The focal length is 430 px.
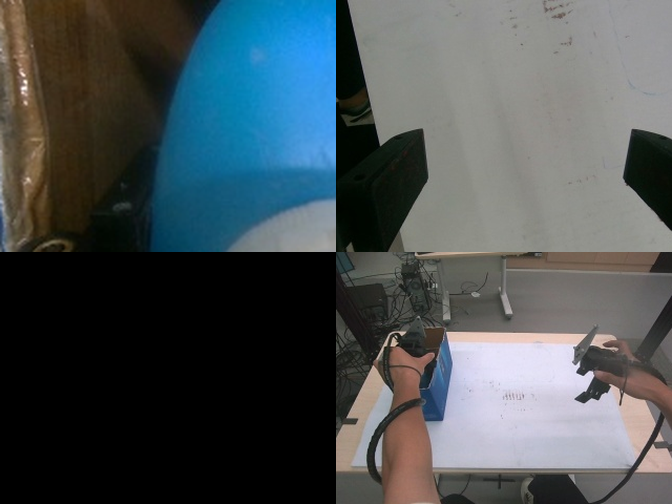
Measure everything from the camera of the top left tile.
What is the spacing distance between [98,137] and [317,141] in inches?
1.68

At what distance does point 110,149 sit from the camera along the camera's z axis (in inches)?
3.58

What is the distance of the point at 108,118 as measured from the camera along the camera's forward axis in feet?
0.30

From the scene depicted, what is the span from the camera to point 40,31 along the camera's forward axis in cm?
7.5

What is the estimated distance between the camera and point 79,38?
0.289ft

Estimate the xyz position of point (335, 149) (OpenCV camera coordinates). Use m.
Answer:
(0.026, 0.004, 0.062)

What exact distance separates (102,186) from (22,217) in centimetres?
2.1

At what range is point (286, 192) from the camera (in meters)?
0.06

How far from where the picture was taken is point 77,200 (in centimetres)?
7.8

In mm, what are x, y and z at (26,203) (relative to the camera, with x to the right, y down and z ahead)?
(-20, 12, 69)

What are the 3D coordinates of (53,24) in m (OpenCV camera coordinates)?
(-0.019, -0.017, 0.080)

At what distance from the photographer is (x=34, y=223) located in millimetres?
69

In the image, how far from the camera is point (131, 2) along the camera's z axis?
11.5cm

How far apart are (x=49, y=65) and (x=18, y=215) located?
0.03 meters

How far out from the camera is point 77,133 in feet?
0.27
